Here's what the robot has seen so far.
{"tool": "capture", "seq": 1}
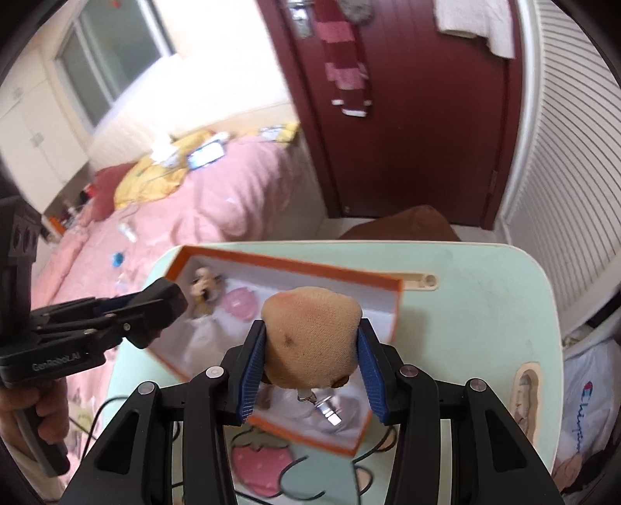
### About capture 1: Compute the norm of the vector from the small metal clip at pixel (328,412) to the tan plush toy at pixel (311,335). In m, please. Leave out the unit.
0.119

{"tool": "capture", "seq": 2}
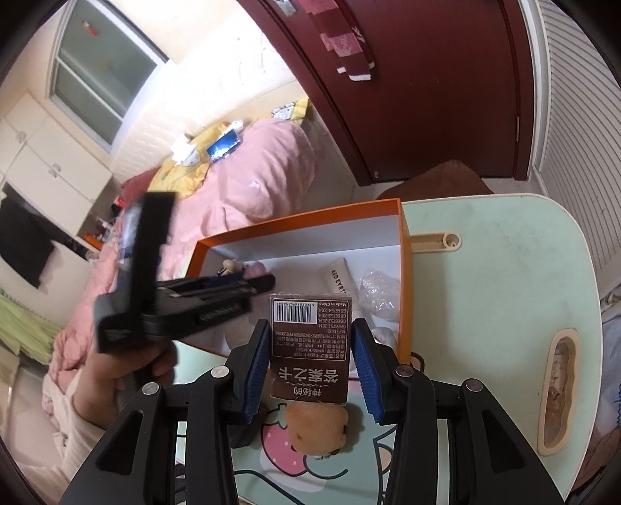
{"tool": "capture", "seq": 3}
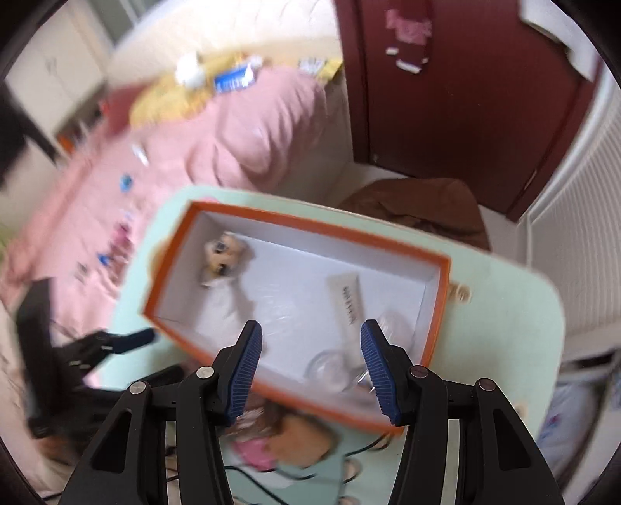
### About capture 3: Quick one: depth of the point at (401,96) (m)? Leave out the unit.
0.506

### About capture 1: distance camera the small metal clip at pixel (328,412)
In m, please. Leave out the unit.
0.174

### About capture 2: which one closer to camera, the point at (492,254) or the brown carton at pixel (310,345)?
brown carton at pixel (310,345)

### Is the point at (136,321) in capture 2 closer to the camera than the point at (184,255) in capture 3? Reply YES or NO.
YES

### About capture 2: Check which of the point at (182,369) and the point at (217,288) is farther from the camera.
point at (182,369)

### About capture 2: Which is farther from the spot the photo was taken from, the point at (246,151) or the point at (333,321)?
point at (246,151)

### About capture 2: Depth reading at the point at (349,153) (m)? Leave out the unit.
0.905

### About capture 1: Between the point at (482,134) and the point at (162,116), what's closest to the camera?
point at (482,134)

